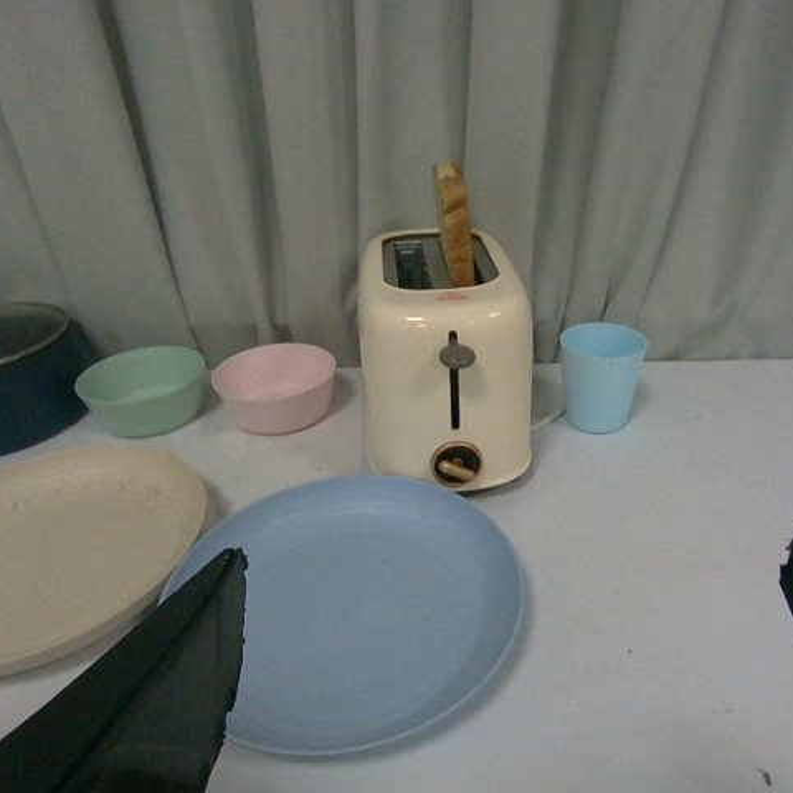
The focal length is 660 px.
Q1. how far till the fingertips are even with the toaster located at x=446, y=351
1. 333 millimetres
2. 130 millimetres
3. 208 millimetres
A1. 1

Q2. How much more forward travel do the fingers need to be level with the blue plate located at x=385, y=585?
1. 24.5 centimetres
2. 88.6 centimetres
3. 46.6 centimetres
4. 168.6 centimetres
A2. 1

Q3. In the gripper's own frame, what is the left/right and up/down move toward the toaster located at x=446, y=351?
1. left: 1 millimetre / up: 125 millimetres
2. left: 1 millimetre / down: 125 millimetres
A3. 2

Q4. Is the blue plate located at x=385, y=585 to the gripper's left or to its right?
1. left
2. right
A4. 1

